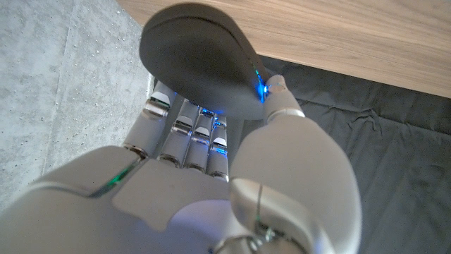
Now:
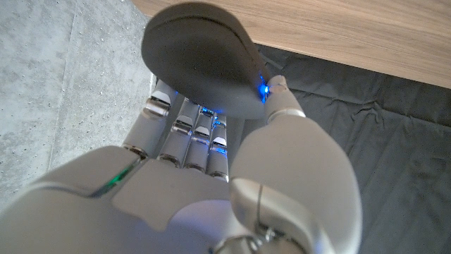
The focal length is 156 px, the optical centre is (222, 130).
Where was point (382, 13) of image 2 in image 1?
[376, 26]
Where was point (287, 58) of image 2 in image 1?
[283, 67]
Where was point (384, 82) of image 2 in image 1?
[380, 90]
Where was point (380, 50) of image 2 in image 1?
[375, 61]
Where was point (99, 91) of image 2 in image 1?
[94, 102]
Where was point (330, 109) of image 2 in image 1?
[327, 116]
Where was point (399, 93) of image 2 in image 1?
[395, 101]
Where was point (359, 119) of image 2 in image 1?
[357, 127]
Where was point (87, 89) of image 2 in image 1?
[82, 101]
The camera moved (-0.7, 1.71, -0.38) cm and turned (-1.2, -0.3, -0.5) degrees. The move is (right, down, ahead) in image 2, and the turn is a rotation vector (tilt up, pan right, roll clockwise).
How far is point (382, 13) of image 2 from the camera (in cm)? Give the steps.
Match in image 1: (376, 26)
Lens distortion: small, but non-square pixels can throw off triangulation
Estimated depth ≈ 25.8 cm
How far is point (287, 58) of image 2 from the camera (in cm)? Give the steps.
Match in image 1: (283, 67)
Lens distortion: small, but non-square pixels can throw off triangulation
Estimated depth ≈ 52.8 cm
